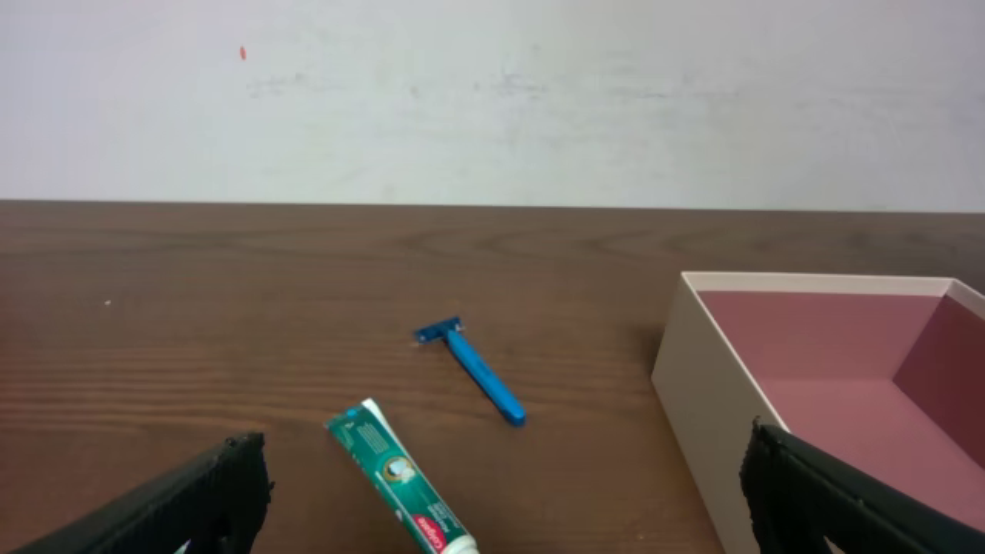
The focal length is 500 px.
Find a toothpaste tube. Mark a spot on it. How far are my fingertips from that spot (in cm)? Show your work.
Where the fingertips would meet: at (489, 454), depth ≈ 9.5 cm
Toothpaste tube: at (360, 430), depth ≈ 29.8 cm
Forward = object depth - fingertip depth = 29.8 - 9.5 = 20.3 cm
Right of the fingertips ≈ -7.9 cm
Down from the fingertips ≈ 5.7 cm
Straight-line distance = √(forward² + right² + down²) = √(20.3² + (-7.9)² + 5.7²) = 22.5 cm
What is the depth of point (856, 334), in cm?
35.1
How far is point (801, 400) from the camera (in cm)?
35.3
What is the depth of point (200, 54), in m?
0.510
